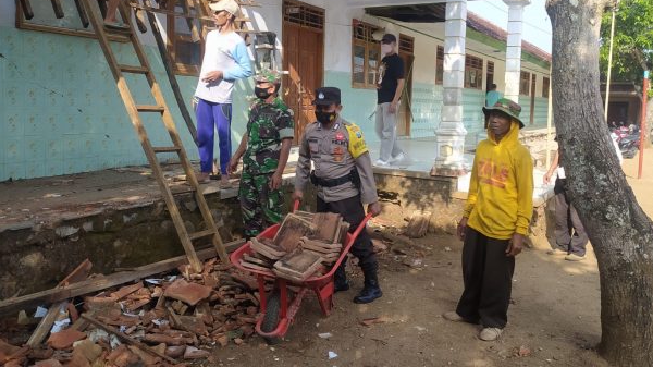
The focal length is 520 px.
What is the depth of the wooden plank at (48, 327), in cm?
349.4
